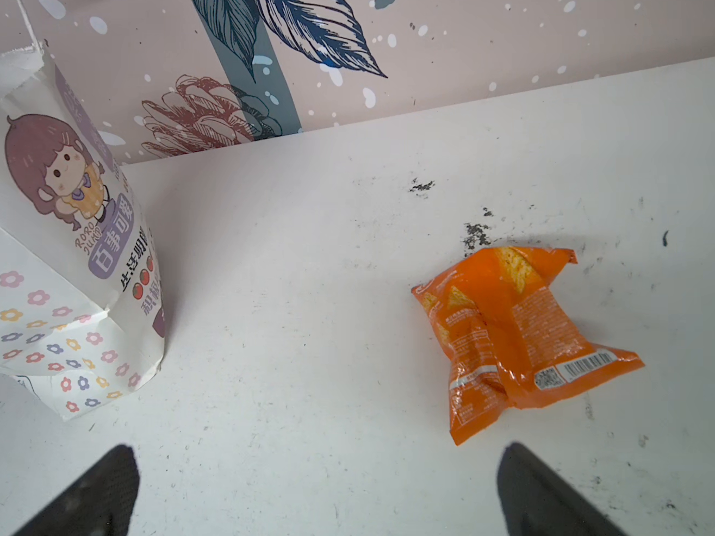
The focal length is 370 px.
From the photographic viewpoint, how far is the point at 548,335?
0.252m

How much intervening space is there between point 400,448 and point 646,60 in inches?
19.92

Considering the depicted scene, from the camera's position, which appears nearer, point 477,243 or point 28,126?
point 28,126

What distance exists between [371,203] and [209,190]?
0.258 metres

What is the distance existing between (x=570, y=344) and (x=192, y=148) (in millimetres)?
612

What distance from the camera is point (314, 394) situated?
0.332 meters

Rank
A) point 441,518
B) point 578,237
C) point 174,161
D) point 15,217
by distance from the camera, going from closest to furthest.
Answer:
1. point 15,217
2. point 441,518
3. point 578,237
4. point 174,161

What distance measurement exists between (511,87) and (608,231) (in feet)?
0.794

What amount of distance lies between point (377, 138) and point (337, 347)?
28.4 cm

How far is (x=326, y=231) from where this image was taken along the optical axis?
0.434 m

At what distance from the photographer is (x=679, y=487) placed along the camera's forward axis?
10.00 inches

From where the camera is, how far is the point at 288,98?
21.00 inches

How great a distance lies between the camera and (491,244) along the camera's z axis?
14.79 inches

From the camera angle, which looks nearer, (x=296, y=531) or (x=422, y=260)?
(x=296, y=531)

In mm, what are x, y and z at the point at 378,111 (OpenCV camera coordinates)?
(28, -217, 538)

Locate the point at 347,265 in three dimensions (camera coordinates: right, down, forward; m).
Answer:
(-0.013, -0.004, 0.401)

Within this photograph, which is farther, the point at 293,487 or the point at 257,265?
the point at 257,265

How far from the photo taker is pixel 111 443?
34.6cm

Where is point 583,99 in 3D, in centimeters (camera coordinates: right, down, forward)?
(26.2, -18.7, 45.4)

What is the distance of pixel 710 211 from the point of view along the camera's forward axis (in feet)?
1.135

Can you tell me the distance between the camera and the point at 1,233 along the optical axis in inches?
8.22

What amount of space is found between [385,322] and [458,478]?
0.129 metres

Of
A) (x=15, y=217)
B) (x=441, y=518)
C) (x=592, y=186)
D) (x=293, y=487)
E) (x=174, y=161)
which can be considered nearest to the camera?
(x=15, y=217)
